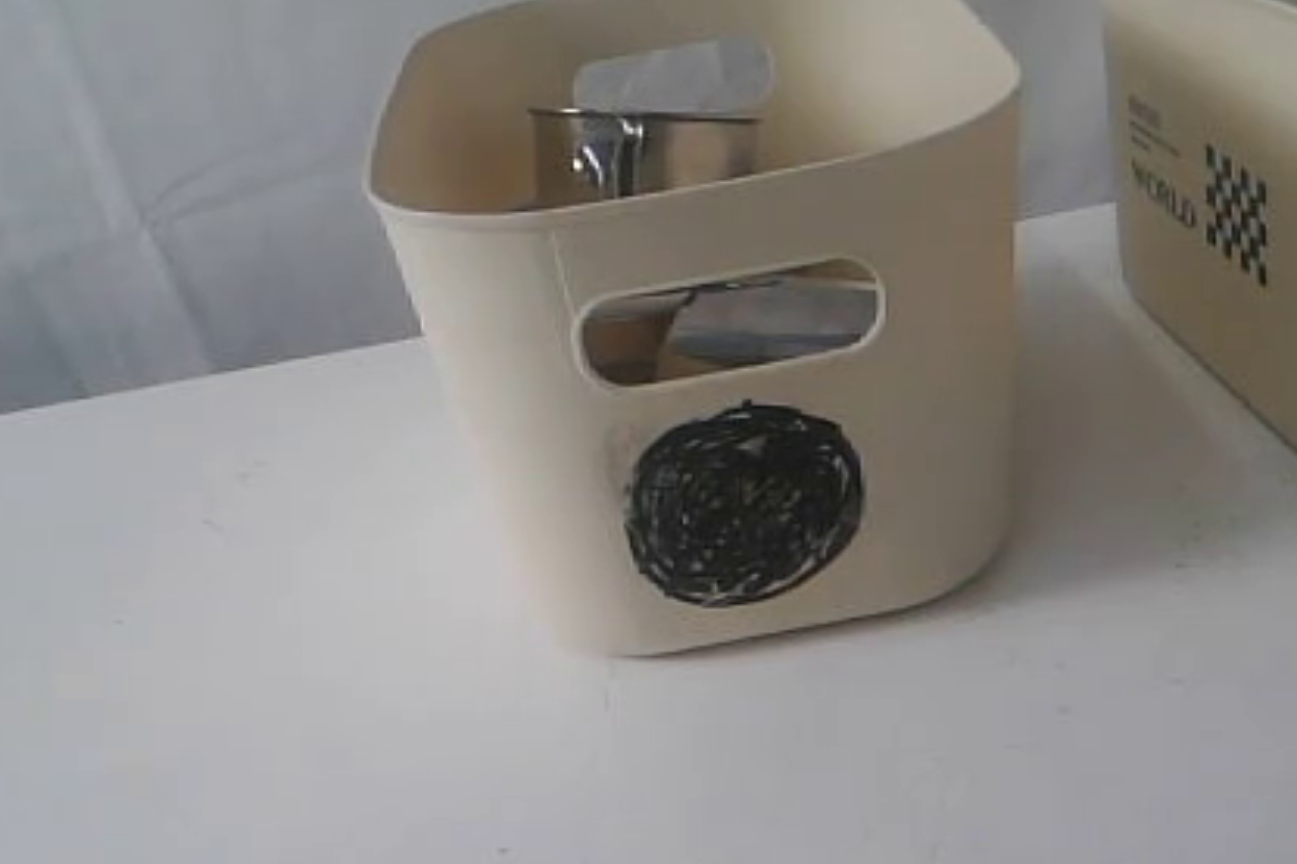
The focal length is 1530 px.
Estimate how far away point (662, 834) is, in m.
0.42
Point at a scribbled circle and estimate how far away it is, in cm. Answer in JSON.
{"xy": [746, 494], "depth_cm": 45.5}
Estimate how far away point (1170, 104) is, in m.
0.56
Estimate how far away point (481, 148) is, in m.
0.59
